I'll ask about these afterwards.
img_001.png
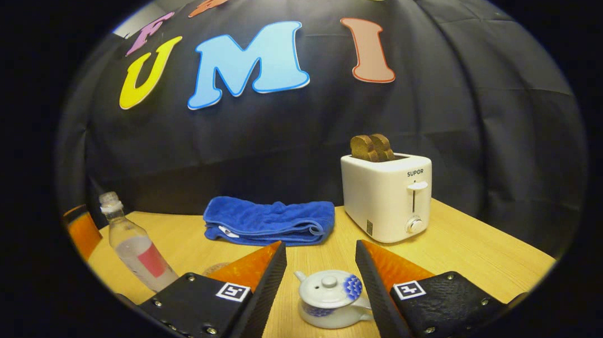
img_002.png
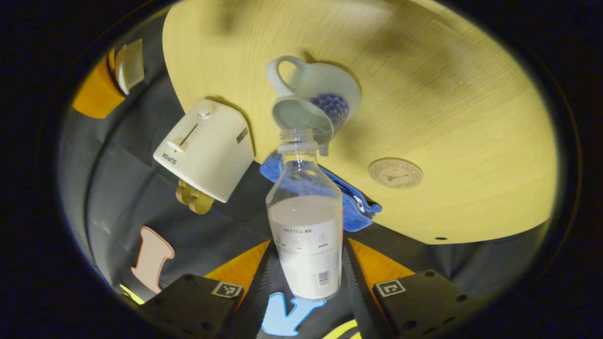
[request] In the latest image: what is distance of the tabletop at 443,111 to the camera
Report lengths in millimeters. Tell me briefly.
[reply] The depth is 126 mm.
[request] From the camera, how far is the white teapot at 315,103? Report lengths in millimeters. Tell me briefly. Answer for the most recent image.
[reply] Maybe 129 mm.
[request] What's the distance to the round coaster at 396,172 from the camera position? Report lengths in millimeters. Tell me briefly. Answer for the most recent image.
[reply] Depth: 264 mm.
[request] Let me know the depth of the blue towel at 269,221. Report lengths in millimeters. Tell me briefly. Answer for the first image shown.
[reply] Approximately 382 mm.
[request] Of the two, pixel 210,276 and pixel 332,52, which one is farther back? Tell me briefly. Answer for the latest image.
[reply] Probably pixel 332,52.
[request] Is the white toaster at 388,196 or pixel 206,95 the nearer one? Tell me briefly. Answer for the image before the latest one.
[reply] The white toaster at 388,196, by the look of it.
